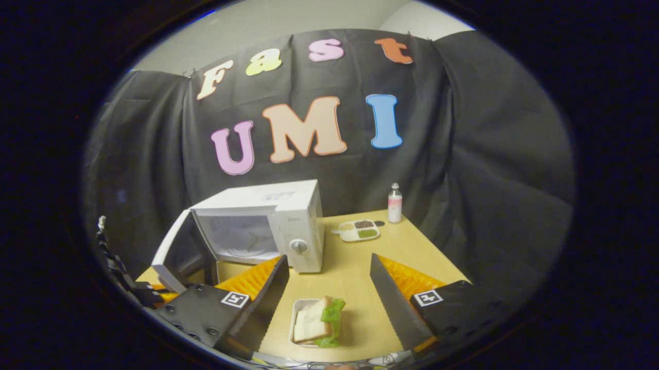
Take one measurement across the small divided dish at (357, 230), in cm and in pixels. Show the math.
Physical size: about 17.0 cm
Opposite edges: (337, 233), (378, 228)
Size in the image = sqrt((378 - 337)^2 + (233 - 228)^2) = 41 px
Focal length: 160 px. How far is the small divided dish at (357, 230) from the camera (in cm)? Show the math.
Depth = focal length * physical size / size in the image = 160 * 17.0 / 41 = 66.3 cm
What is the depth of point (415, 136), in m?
0.729
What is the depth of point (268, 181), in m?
0.793
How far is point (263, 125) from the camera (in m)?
0.715
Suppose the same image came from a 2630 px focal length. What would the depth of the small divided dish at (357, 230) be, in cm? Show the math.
Depth = focal length * physical size / size in the image = 2630 * 17.0 / 41 = 1090.5 cm
